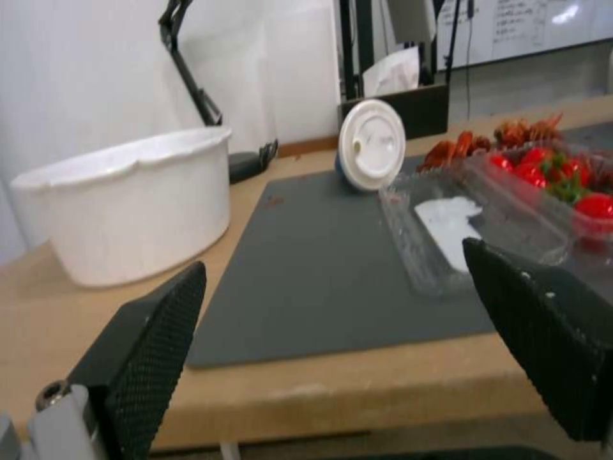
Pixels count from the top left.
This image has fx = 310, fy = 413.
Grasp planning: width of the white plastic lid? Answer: Just about 0.090 metres.
